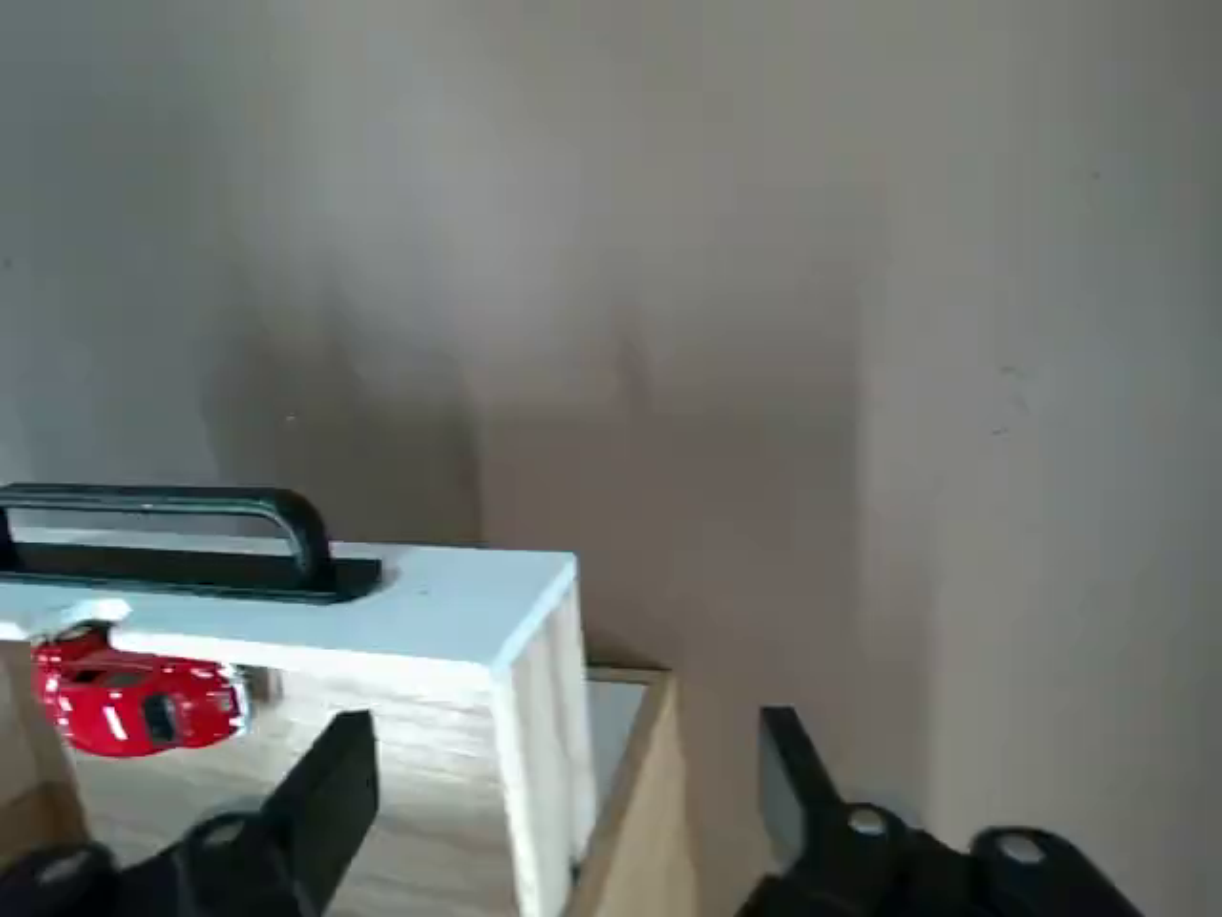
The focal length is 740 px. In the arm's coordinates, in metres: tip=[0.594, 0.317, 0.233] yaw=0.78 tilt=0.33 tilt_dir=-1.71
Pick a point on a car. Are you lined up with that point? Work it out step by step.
Car: at (136, 696)
Where the gripper would land: (720, 434)
Offset right in the image ~ -0.180 m
Offset up in the image ~ -0.060 m
Image right, in the arm's axes = (cos(yaw), sin(yaw)) = (cos(0.78), sin(0.78)) = (0.711, 0.703)
Image up, in the arm's axes = (-sin(yaw), cos(yaw)) = (-0.703, 0.711)
Move = offset right * image right + offset up * image up = -0.180 * (0.711, 0.703) + (-0.060) * (-0.703, 0.711) = (-0.086, -0.169) m
New position = tip + move = (0.594, 0.317) + (-0.086, -0.169) = (0.508, 0.148) m
Length of the move = sqrt((-0.086)**2 + (-0.169)**2) = 0.190 m
Lined up (within 0.02 m)? 0.190 >= 0.02, so no
